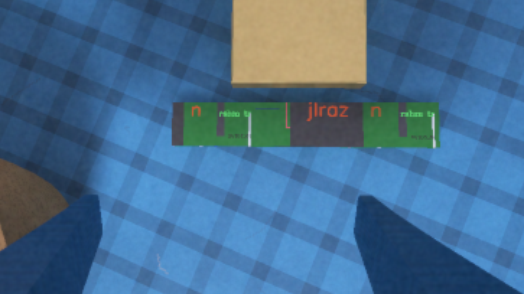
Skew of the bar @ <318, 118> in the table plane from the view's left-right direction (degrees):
0
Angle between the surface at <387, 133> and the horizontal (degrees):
0
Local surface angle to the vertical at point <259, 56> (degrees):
90
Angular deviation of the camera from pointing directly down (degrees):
2
